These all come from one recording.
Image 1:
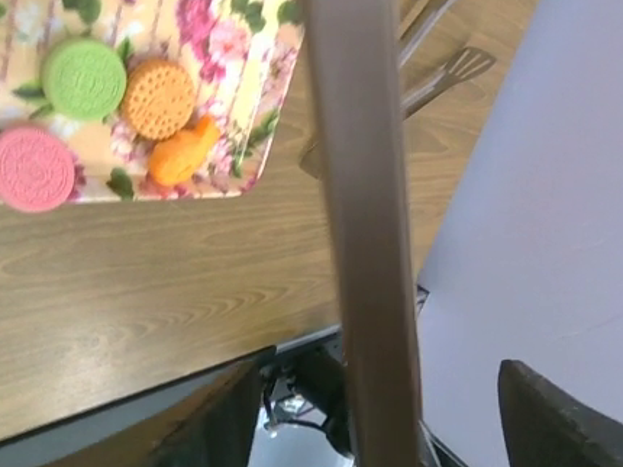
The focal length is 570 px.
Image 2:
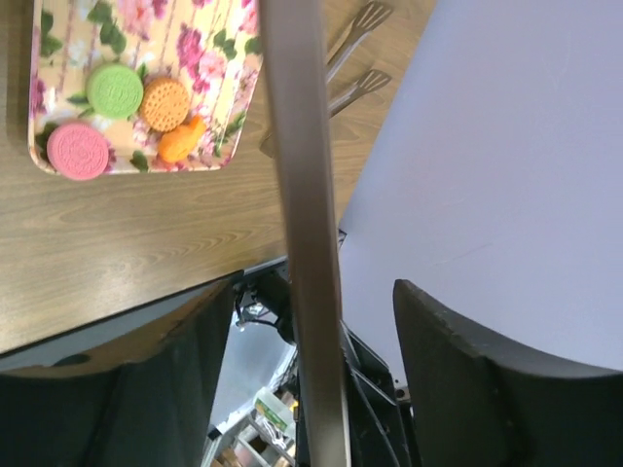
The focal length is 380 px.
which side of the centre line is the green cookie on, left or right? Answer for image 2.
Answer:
Left.
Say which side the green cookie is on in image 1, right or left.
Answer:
Left.
